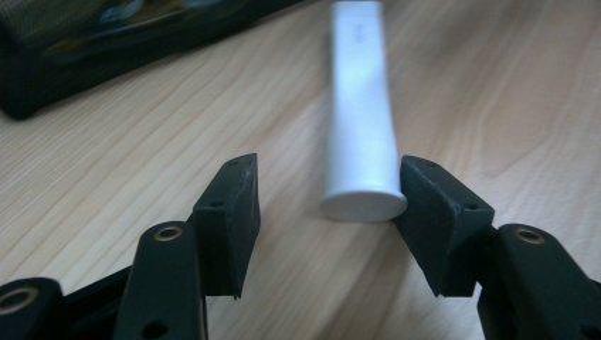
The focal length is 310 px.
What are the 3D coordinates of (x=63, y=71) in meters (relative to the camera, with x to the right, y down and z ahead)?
(-0.098, -0.041, 0.126)

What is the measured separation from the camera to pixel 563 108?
124mm

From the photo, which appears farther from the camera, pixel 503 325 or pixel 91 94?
pixel 91 94

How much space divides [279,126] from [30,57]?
0.117m

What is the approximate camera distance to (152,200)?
0.115 m

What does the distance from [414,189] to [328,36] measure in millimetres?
96

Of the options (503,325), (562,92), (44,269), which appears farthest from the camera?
(562,92)

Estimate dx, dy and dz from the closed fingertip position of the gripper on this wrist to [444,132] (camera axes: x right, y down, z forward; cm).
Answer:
(4.7, -2.2, 0.8)

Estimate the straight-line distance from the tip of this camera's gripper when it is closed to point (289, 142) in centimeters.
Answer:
2.5

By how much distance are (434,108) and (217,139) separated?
0.295 ft

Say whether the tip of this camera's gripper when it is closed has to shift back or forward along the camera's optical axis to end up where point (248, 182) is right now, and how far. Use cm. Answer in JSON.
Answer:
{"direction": "back", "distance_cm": 3.0}

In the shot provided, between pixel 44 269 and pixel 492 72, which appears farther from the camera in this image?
pixel 492 72

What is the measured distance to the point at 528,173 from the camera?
0.113 meters

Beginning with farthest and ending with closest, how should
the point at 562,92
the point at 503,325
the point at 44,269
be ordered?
the point at 562,92
the point at 44,269
the point at 503,325

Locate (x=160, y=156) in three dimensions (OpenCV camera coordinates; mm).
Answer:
(-56, -6, 123)

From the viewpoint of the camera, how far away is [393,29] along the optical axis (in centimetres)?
14.7

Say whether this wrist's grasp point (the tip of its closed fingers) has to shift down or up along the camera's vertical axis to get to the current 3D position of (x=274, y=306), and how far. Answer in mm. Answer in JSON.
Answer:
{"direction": "down", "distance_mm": 36}

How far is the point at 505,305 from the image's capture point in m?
0.061

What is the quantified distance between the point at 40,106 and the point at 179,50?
0.063 meters

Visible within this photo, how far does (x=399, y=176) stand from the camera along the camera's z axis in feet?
0.287

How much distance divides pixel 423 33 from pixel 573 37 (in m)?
0.066

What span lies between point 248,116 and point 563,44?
0.145 metres

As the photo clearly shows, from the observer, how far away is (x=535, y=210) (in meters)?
0.107

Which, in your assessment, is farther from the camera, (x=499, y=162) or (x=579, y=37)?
(x=579, y=37)

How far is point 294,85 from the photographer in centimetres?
13.5

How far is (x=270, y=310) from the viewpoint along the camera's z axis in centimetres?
9.7

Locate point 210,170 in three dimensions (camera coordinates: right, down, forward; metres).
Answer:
(-0.035, 0.000, 0.119)
